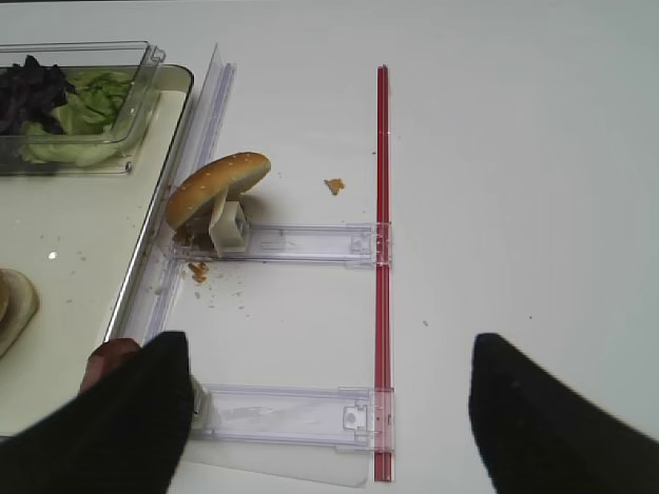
Check whether the distance from the camera to the surface at <42, 261> is below 600 mm. Return a boolean. Answer: true
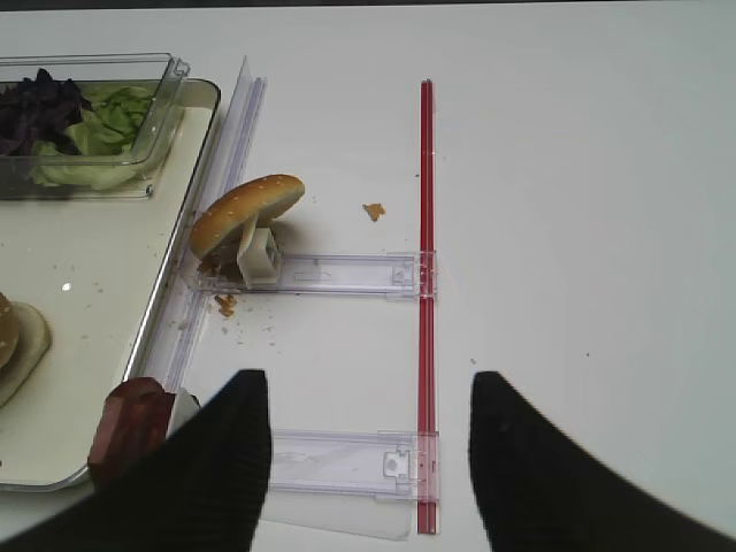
Check whether the distance from the camera to the surface at <604, 316> is below 600 mm. Return a boolean. Answer: true
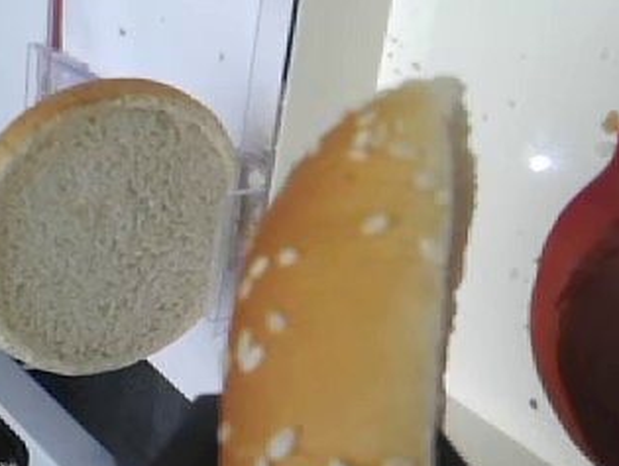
Check whether the distance from the camera to the surface at <169, 10> is below 200 mm. Return a boolean. Answer: false
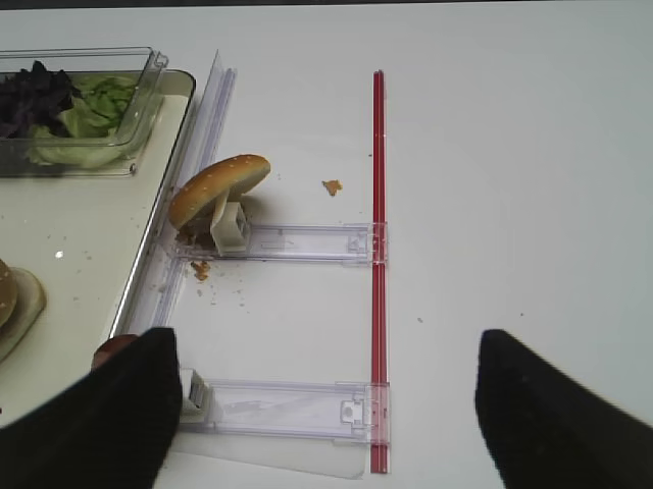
Check whether the distance from the camera to the surface at <223, 392> is below 700 mm. Return a boolean. Answer: true
